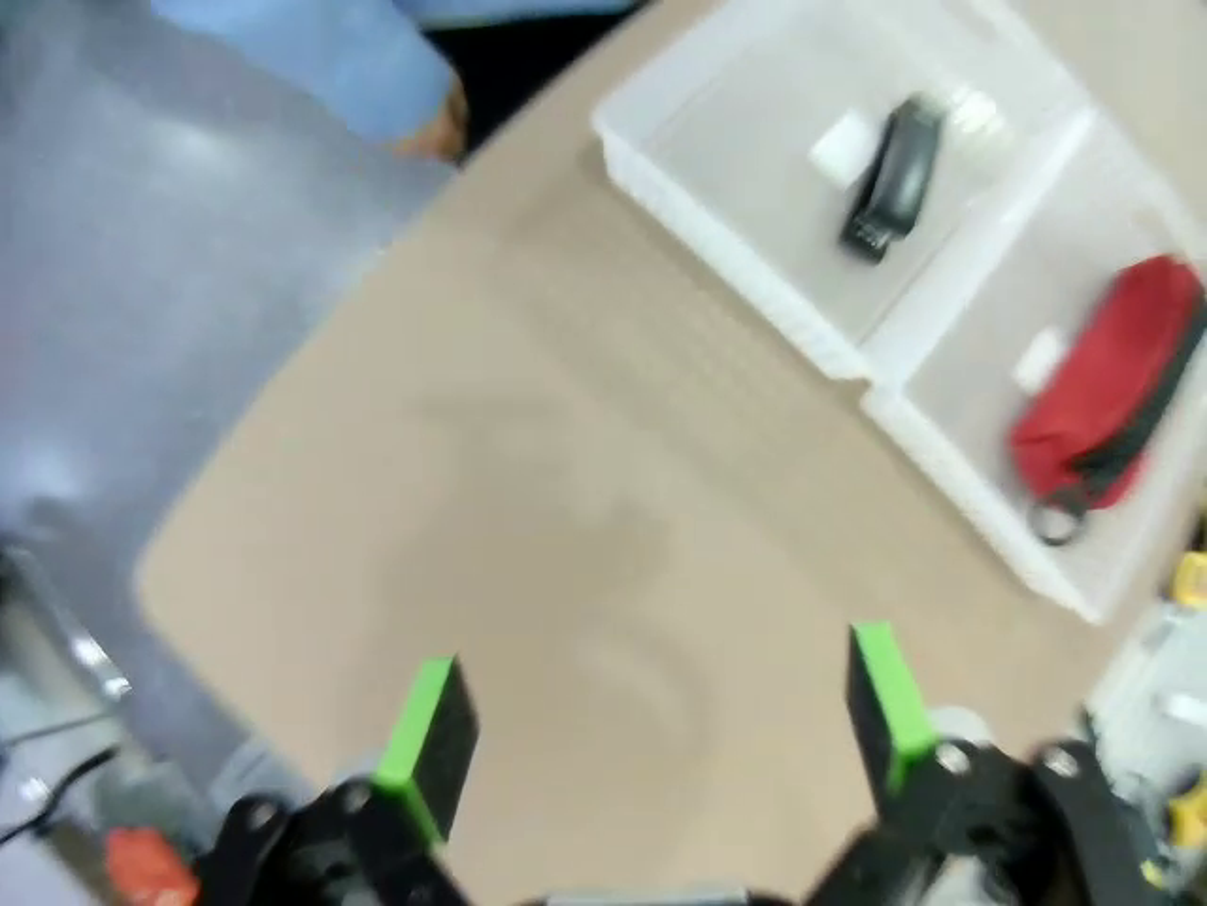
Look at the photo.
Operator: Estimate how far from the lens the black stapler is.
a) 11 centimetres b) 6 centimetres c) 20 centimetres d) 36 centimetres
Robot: d)
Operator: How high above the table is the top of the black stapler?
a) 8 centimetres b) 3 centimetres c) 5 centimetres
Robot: c)
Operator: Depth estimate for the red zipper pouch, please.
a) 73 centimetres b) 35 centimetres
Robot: b)
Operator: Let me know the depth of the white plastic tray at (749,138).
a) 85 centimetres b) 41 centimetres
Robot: b)
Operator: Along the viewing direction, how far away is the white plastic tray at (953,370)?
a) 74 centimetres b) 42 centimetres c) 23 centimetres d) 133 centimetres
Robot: b)
